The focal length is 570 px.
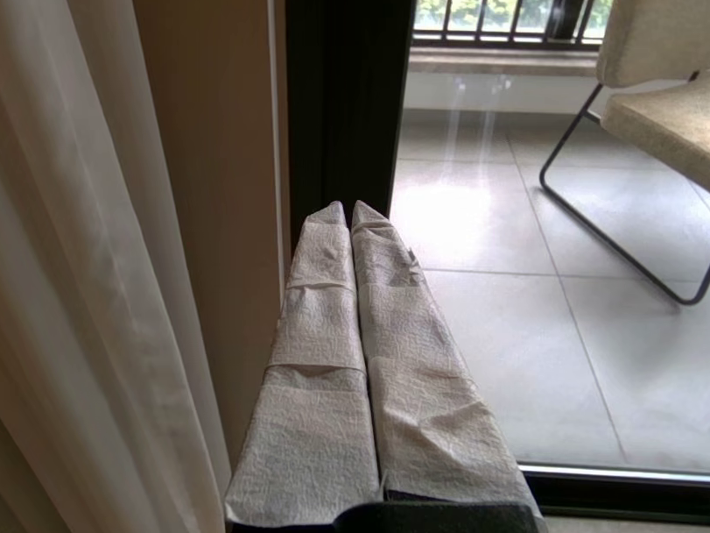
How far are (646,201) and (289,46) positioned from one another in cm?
169.8

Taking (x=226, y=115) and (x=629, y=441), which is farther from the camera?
(x=629, y=441)

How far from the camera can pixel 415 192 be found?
1885mm

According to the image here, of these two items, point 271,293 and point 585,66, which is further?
point 585,66

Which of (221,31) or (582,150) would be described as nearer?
(221,31)

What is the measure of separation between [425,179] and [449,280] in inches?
17.70

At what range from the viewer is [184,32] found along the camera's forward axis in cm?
42.2

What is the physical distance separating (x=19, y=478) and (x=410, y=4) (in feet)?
2.150

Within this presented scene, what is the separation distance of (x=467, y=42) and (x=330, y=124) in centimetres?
169.3

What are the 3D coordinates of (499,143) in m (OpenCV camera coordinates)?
(0.511, -0.437, 2.095)

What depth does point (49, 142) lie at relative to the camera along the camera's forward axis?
13.43 inches

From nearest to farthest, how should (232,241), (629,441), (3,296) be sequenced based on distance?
(3,296)
(232,241)
(629,441)

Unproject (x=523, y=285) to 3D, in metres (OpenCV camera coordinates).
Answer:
(0.462, 0.054, 1.639)

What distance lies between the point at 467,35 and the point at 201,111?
1.879 metres

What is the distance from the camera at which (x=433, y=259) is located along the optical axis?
1682 mm

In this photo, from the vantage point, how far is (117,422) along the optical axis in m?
0.533

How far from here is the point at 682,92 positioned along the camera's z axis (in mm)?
1738

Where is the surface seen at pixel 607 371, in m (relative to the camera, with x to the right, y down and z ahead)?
(0.612, 0.257, 1.462)

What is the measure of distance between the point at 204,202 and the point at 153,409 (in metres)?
0.207

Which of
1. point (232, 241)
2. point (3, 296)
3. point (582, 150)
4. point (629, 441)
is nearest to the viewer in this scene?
point (3, 296)

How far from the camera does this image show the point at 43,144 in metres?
0.340

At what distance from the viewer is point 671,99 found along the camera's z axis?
5.593ft

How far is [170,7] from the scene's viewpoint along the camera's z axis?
1.341 ft
